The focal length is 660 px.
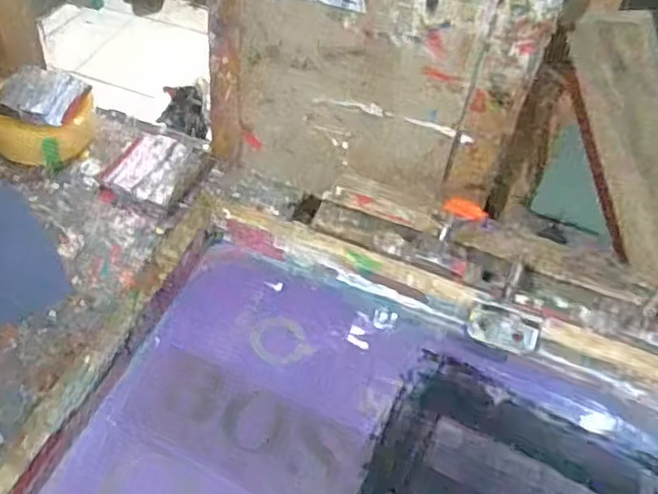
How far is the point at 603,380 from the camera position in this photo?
728 mm

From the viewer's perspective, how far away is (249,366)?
69.2 cm

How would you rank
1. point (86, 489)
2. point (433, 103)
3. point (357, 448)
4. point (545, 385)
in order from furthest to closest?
point (433, 103) → point (545, 385) → point (357, 448) → point (86, 489)

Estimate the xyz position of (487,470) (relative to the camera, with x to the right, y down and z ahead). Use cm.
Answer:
(13.1, 19.5, 66.3)

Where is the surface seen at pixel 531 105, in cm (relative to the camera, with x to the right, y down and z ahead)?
(22.8, -17.2, 83.4)

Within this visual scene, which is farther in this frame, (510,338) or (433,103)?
(433,103)

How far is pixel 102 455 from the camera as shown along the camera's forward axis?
1.978 ft

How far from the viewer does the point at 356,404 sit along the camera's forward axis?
67.7cm

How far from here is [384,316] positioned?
741mm

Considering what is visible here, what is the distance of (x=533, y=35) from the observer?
2.310 ft

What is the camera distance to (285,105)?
86.9 cm

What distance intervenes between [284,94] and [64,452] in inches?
19.99

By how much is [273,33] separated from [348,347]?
38.6 cm

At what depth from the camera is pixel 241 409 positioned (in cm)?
65.8

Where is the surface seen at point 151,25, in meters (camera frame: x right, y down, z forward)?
(-0.656, -0.817, 2.281)

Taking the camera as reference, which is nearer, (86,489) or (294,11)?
(86,489)

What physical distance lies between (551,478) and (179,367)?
350 mm

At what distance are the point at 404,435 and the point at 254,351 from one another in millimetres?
162

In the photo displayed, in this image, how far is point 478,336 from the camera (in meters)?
0.71

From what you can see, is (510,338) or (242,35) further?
(242,35)

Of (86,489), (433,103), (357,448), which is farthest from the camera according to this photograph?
(433,103)

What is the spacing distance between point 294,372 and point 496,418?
0.628 ft

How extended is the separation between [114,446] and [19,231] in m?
0.31
